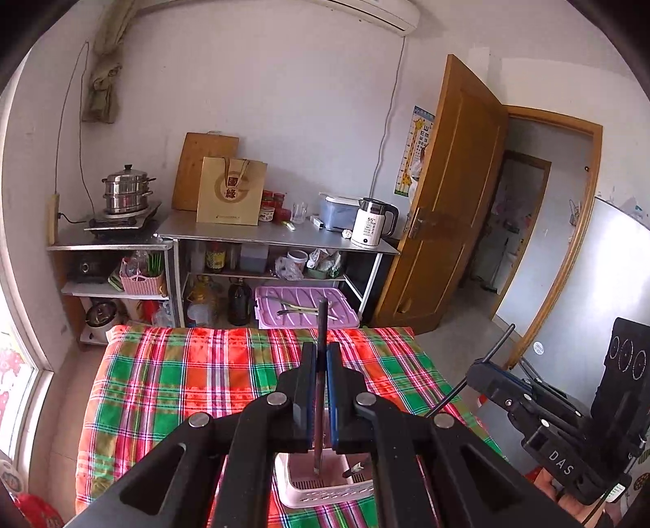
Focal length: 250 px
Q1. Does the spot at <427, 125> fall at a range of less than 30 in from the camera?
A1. Nope.

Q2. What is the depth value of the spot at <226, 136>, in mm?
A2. I'd say 1169 mm.

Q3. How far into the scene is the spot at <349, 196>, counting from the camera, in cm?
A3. The camera is 159 cm from the spot at <349, 196>.

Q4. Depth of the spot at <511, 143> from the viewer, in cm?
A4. Depth: 218 cm.

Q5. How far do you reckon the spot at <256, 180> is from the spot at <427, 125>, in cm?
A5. Around 130 cm.

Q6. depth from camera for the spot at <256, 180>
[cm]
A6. 112 cm from the camera.

